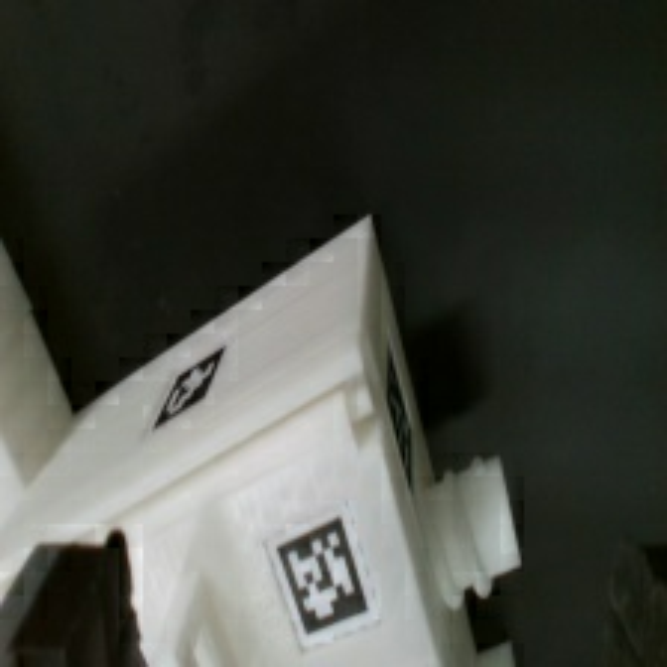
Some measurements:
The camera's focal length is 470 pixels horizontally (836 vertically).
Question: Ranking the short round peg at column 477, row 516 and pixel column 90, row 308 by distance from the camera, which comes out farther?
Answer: pixel column 90, row 308

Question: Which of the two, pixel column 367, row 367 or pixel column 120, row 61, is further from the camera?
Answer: pixel column 120, row 61

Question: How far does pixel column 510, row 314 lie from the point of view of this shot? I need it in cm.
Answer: 16.6

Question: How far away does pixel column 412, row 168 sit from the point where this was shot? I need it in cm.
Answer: 15.8

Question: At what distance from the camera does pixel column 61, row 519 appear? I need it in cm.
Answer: 14.4

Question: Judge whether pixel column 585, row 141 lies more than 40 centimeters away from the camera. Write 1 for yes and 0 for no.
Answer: 0

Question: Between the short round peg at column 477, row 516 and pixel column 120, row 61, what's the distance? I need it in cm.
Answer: 14.5

